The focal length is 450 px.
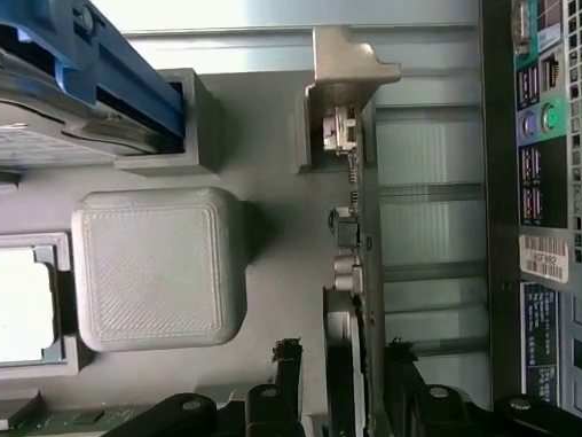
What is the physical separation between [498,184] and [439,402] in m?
0.138

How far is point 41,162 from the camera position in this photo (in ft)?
0.629

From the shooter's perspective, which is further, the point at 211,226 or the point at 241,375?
the point at 241,375

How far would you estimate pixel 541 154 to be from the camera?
18.5 cm

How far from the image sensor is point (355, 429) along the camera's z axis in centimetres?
14.5

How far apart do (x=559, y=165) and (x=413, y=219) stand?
7.1cm

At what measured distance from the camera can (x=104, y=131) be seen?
0.134m

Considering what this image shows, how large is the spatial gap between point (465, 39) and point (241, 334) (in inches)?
7.17

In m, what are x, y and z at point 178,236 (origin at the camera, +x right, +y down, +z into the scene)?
(-0.019, 0.003, 0.078)

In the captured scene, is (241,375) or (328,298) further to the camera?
(241,375)

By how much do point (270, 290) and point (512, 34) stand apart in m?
0.164

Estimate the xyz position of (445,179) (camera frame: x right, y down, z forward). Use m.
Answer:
(0.077, -0.019, 0.221)

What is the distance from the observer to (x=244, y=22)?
221 millimetres

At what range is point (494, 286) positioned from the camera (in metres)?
0.209

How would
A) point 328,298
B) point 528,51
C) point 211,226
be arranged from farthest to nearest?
point 528,51 > point 328,298 > point 211,226

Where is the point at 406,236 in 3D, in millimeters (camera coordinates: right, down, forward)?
(58, 9, 223)

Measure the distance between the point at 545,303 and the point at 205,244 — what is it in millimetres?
192

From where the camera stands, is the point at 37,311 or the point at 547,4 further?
the point at 37,311

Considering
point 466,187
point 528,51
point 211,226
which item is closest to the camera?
point 211,226

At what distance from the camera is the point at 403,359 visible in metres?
0.132

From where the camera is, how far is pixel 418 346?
0.225 meters

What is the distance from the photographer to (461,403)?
0.098m

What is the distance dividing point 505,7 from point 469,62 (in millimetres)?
28
